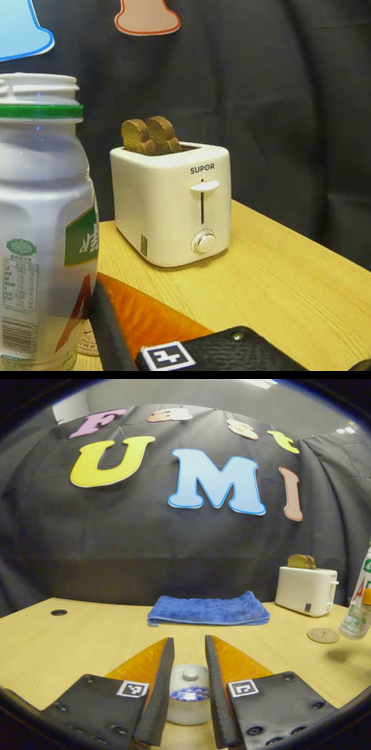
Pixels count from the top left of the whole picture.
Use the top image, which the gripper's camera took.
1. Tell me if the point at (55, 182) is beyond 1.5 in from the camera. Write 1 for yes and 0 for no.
1
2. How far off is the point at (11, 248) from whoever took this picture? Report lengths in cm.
8.1
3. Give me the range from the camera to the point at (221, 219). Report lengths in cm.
38.7
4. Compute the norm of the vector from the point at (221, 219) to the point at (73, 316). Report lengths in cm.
29.1
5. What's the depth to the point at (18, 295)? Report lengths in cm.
8.7
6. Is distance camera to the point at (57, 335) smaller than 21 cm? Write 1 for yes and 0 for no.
1
